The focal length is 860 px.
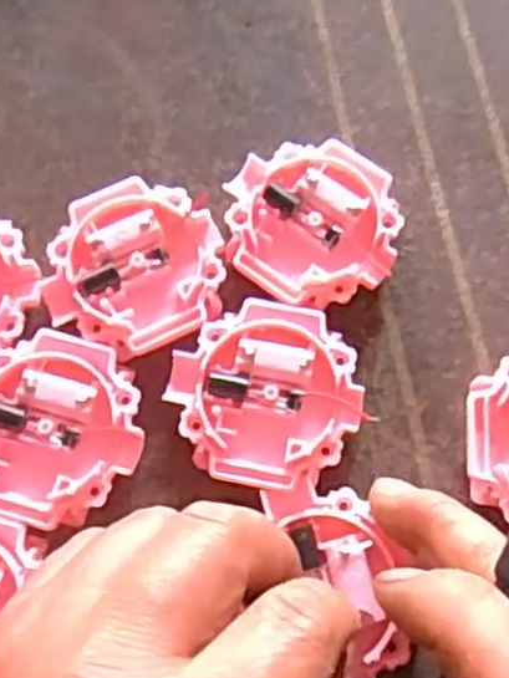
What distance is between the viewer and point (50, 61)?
29.4cm

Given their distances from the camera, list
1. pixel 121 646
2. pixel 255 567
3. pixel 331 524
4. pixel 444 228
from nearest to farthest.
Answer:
1. pixel 121 646
2. pixel 255 567
3. pixel 331 524
4. pixel 444 228

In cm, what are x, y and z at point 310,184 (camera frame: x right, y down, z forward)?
(1.7, -4.8, 26.5)

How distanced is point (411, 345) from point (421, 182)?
2.19 inches

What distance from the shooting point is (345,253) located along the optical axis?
264 mm

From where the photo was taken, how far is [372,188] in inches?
10.45

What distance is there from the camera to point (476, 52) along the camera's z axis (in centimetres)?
29.2

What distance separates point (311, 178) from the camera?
10.46 inches

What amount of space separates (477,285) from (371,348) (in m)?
0.040

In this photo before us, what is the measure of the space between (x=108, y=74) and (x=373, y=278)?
11.8 centimetres

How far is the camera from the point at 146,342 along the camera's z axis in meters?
0.258

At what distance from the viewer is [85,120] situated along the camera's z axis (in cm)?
28.8

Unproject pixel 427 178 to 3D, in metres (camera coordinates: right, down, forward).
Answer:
(0.057, -0.053, 0.281)

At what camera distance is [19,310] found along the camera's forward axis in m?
0.261

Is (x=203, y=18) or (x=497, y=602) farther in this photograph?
(x=203, y=18)

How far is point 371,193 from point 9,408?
125 mm

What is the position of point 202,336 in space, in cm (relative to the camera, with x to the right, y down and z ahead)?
(-1.5, -0.1, 25.6)

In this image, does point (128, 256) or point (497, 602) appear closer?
point (497, 602)

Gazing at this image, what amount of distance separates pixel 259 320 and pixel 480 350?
6.9 cm

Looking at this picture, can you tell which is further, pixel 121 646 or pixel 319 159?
pixel 319 159

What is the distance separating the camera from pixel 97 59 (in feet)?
0.965

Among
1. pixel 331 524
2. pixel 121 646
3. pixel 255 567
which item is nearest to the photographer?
pixel 121 646

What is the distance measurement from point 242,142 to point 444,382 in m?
0.103
